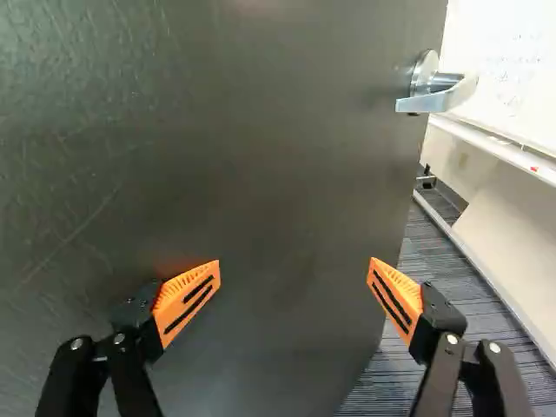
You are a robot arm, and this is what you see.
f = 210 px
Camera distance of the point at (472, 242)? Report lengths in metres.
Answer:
1.172
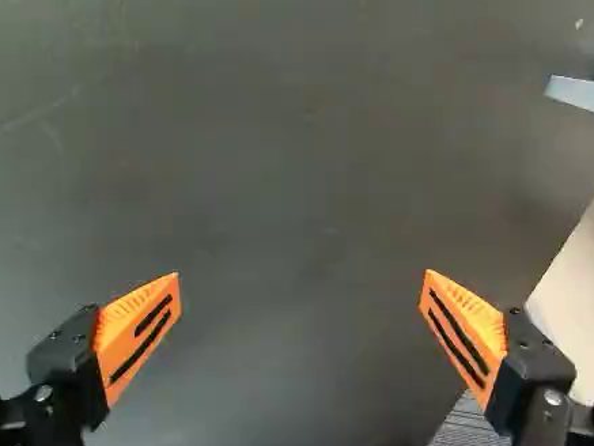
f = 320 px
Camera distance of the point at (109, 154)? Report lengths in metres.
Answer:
0.171
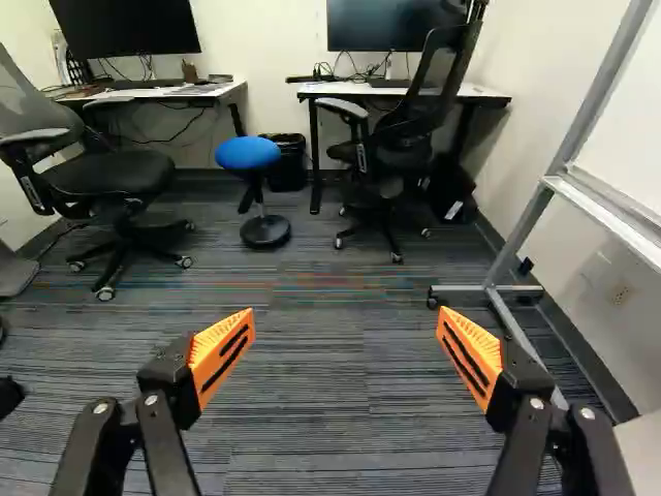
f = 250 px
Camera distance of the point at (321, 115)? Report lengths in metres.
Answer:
1.890
